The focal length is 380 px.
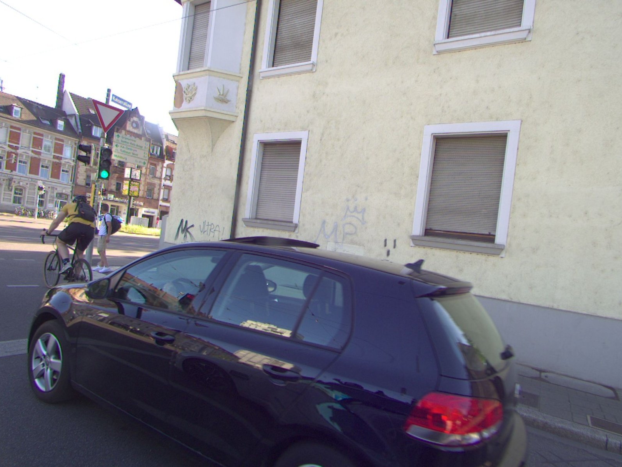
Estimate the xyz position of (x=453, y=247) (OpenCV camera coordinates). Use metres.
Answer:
(2.37, 0.22, 6.33)

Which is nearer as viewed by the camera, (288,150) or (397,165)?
(397,165)

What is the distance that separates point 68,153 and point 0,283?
5684 centimetres

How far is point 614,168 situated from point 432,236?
9.01 feet

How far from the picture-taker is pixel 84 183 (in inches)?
2237

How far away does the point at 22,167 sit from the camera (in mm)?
50697

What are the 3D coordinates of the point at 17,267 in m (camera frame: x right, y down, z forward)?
(-7.03, 0.80, 9.36)

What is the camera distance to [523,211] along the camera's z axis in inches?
233

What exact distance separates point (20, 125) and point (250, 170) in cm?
5512

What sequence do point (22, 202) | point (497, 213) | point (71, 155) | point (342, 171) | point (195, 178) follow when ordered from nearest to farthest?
point (497, 213) < point (342, 171) < point (195, 178) < point (22, 202) < point (71, 155)

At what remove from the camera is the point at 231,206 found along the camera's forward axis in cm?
928

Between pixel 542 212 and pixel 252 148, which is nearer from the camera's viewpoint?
pixel 542 212

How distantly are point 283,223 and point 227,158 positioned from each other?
2.42m

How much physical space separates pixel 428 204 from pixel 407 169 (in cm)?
71

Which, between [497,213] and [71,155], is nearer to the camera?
[497,213]

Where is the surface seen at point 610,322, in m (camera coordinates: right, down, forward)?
(4.14, 1.18, 5.17)

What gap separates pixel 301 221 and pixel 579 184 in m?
4.87

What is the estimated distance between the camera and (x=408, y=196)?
6898mm

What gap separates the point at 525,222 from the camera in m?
5.87

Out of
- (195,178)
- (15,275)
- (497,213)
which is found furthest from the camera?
(195,178)

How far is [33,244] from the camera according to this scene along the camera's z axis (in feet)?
48.5

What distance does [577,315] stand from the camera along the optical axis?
17.6ft

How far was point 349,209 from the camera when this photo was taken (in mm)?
7519
